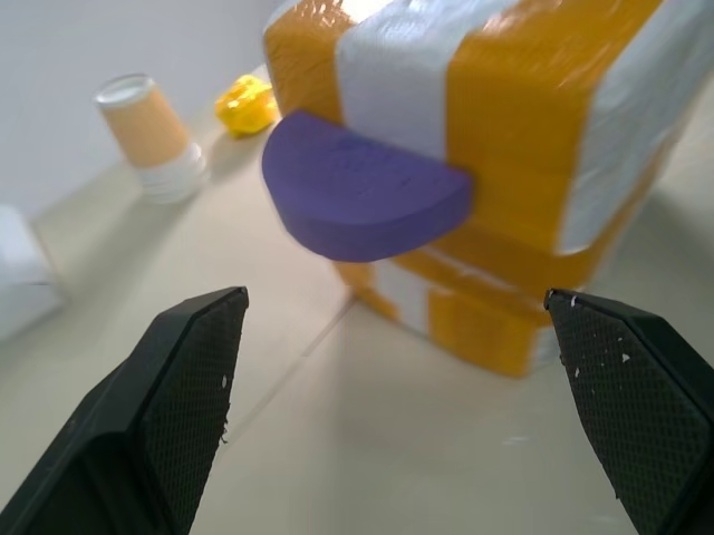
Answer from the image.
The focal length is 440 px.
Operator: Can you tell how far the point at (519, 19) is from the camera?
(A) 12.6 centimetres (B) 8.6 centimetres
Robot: (A)
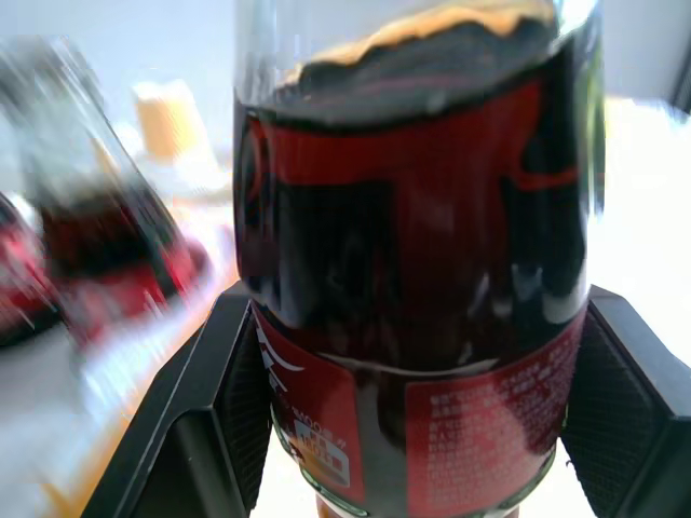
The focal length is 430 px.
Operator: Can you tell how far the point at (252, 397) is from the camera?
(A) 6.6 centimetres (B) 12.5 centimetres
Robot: (A)
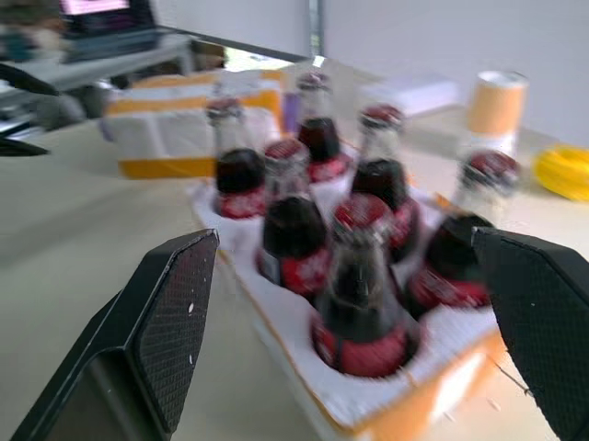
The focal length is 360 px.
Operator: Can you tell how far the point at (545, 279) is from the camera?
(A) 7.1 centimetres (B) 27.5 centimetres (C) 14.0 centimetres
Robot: (A)
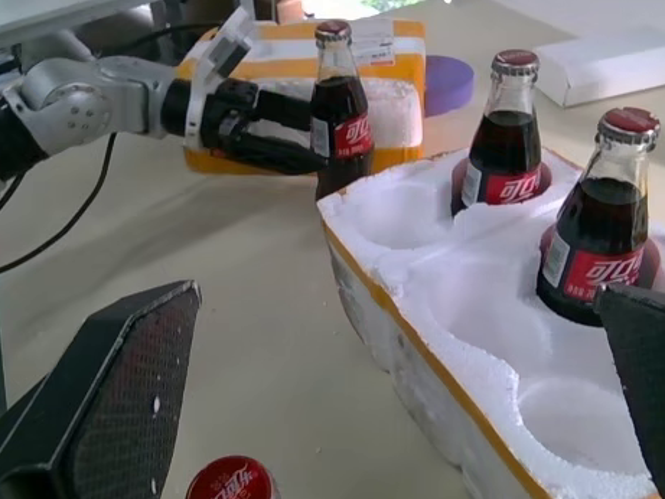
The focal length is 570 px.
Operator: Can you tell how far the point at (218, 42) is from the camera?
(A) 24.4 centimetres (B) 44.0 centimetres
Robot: (B)
